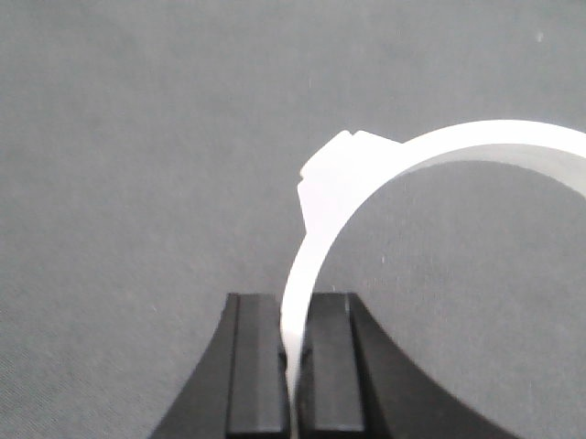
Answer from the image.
Q: Measure the straight-line distance from the surface at (549, 153) to the surface at (258, 33).
A: Approximately 54.4cm.
Q: How far off is the surface at (132, 318) from the surface at (522, 308)?
A: Approximately 33.3cm.
Q: Estimate how far from the lens the surface at (132, 318) is.
A: Approximately 36.4cm.
Q: how much deeper in the frame is the surface at (549, 153) than the surface at (364, 358)
A: Approximately 2.6cm.
Q: Need depth of the surface at (258, 33) from the camera.
A: Approximately 60.2cm.
Q: Which lies at the greater depth: the surface at (522, 89) or the surface at (522, 308)?
A: The surface at (522, 89).
Q: From the viewpoint of this shot, is the surface at (32, 18) under 100cm away?
A: Yep.
